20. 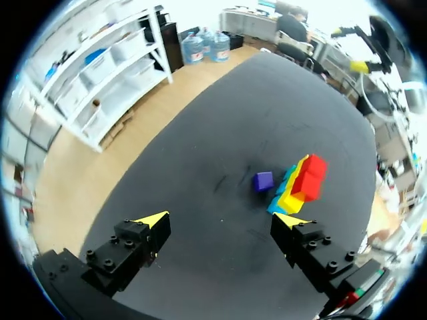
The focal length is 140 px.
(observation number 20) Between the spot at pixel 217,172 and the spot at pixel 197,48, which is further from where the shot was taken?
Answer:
The spot at pixel 197,48.
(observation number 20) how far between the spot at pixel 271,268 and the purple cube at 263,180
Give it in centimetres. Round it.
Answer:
Roughly 19 centimetres.
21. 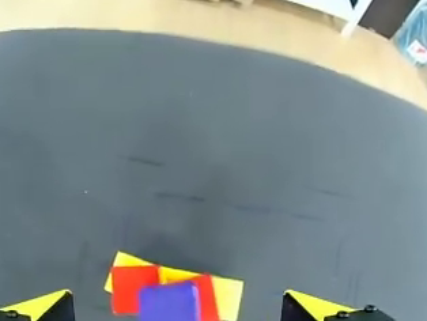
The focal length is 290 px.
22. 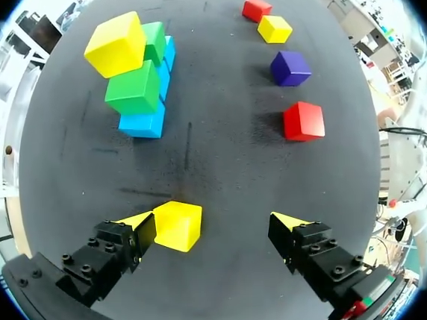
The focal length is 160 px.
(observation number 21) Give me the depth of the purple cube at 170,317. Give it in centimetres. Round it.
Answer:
Roughly 15 centimetres.
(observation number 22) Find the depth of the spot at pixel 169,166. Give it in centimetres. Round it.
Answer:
Roughly 14 centimetres.
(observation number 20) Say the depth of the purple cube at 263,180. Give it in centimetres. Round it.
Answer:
Roughly 25 centimetres.
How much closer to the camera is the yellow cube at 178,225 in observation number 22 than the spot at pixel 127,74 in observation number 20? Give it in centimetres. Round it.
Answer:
84 centimetres.
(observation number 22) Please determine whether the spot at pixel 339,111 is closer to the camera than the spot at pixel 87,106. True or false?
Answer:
False.
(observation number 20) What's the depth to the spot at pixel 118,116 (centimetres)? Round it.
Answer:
Roughly 102 centimetres.
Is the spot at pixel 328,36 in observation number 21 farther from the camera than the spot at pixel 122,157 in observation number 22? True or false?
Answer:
True.
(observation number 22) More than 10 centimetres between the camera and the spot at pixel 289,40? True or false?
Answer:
True.
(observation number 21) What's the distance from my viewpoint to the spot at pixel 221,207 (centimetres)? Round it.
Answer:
Roughly 29 centimetres.
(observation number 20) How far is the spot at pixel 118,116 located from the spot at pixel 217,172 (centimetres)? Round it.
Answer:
Roughly 129 centimetres.
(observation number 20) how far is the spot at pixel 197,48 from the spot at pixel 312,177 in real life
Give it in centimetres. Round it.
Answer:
Roughly 180 centimetres.
